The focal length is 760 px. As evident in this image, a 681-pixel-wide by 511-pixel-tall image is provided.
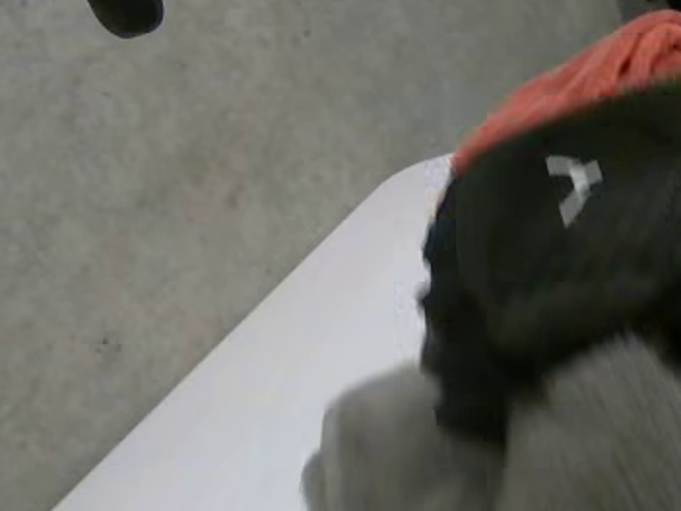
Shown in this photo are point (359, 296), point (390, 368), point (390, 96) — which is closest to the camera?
point (390, 368)

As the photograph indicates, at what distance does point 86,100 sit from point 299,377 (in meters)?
0.343

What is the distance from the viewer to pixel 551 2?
1.379 metres

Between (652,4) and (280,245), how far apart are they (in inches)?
52.72

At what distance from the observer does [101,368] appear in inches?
28.15

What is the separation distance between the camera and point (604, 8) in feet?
5.052

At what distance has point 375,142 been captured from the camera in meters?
0.998

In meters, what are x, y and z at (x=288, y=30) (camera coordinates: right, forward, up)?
(-0.063, 0.921, 0.275)

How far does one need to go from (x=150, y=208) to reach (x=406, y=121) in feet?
1.359

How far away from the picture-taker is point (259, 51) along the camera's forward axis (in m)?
0.887

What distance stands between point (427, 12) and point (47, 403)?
75.2cm

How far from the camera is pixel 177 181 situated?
0.790 m

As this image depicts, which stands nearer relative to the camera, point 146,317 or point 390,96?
point 146,317

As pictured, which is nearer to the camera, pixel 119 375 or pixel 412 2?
pixel 119 375

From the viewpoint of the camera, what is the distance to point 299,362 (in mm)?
635

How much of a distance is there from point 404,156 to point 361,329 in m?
0.462

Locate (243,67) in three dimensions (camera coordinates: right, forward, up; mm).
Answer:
(-109, 868, 215)

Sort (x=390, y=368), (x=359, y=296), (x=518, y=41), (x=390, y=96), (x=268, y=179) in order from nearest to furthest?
(x=390, y=368)
(x=359, y=296)
(x=268, y=179)
(x=390, y=96)
(x=518, y=41)

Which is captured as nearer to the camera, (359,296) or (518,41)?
(359,296)

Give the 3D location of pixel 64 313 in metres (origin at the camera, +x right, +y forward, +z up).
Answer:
(-0.238, 0.699, -0.049)

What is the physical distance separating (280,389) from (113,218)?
0.251 m

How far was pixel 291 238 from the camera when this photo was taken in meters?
0.879

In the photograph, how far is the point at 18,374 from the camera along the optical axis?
0.667 metres
